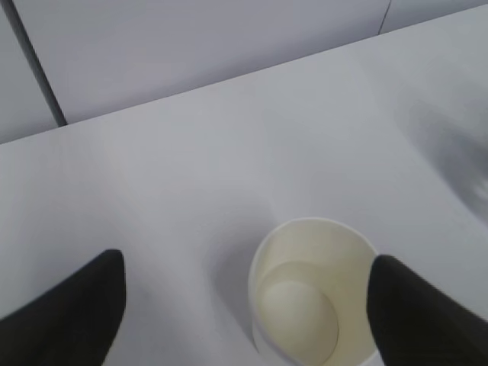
how far ahead of the gripper tips is the cup at column 314, row 306 along its axis
(Unit: centimeters) Just the number. 11.3
Is the cup at column 314, row 306 to your left, gripper-wise? no
